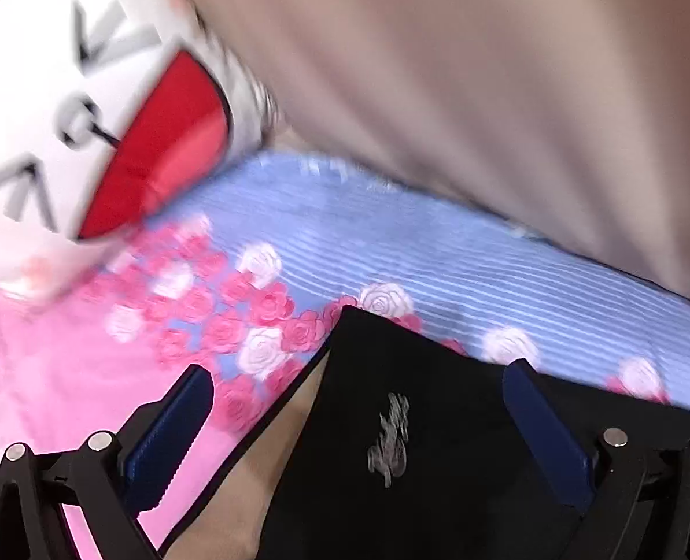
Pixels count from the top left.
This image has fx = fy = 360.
Query: Next: the spot at (489, 132) or the spot at (427, 331), which is closer to the camera?
Result: spot at (489, 132)
Query: Find the distance between the spot at (313, 34) and the camera. (Unit: cm)
Result: 18.2
Query: Depth-wise, the spot at (208, 500) or the spot at (132, 353): which comes first?
Result: spot at (208, 500)
Query: If I'm looking through this camera, how far away is the spot at (426, 456) (cm)?
Result: 15.8
